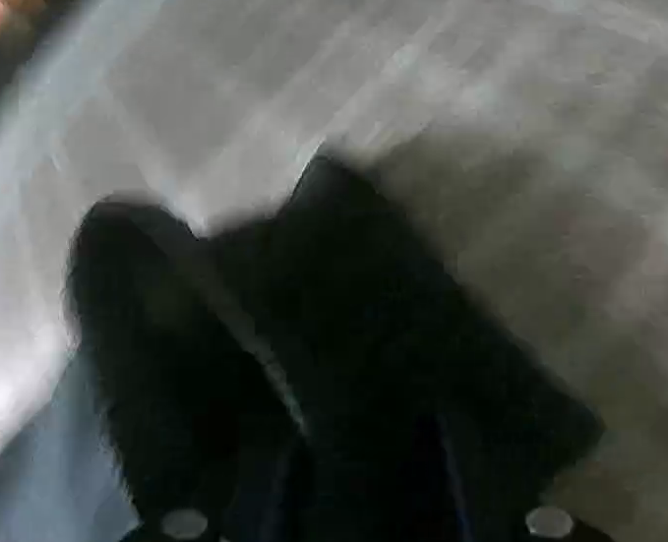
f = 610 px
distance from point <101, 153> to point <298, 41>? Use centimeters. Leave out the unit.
13.3
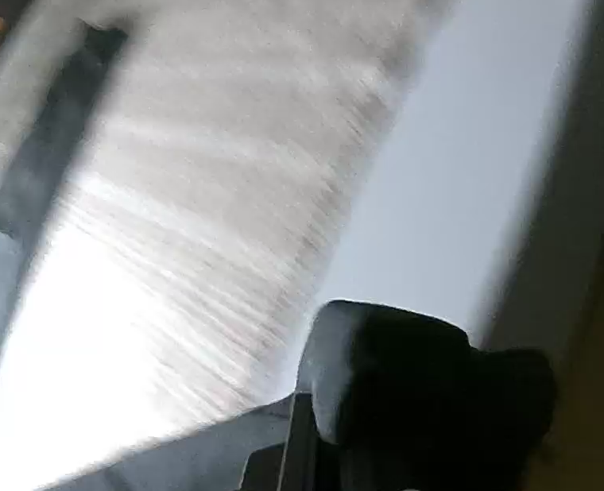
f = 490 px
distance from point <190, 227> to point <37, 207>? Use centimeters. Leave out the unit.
20.6
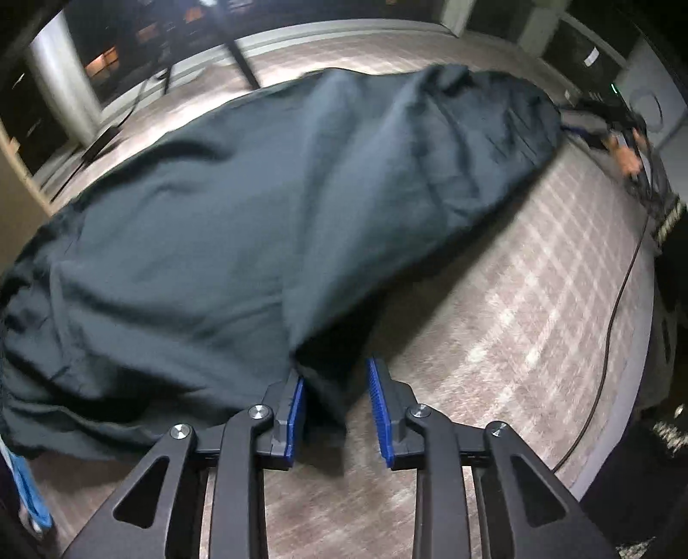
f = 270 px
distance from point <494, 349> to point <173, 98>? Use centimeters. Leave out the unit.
43.3
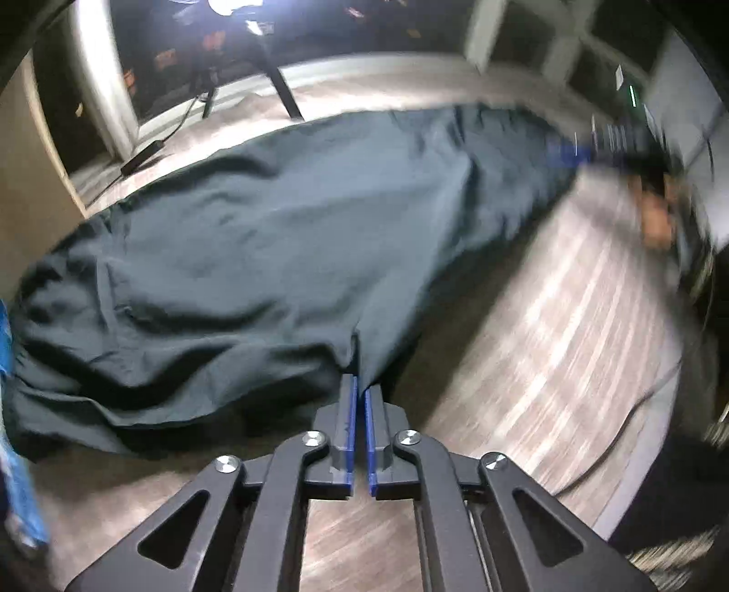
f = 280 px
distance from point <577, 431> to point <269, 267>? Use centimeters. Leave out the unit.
26.2
